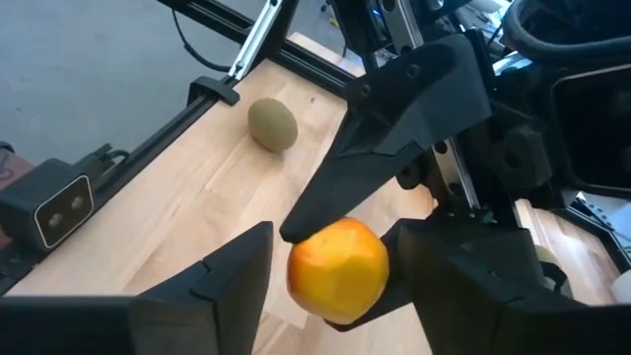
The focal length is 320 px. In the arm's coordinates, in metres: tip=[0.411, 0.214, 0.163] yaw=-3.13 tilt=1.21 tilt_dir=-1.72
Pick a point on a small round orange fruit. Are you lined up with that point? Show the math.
Small round orange fruit: at (337, 268)
Where the gripper would land if it went straight down: (344, 233)
Gap right in the picture ~ -0.009 m
Gap up in the picture ~ -0.022 m
Picture right, in the arm's axes = (cos(yaw), sin(yaw)) = (cos(-3.13), sin(-3.13)) = (-1.000, -0.012)
Picture up, in the arm's axes = (-sin(yaw), cos(yaw)) = (0.012, -1.000)
Move = gap right * picture right + gap up * picture up = -0.009 * (-1.000, -0.012) + (-0.022) * (0.012, -1.000) = (0.009, 0.022) m
Goal = tip + move = (0.411, 0.214) + (0.009, 0.022) = (0.420, 0.236) m
Distance to move = sqrt(0.009**2 + 0.022**2) = 0.024 m
Lined up (within 0.02 m)? 0.024 >= 0.02, so no
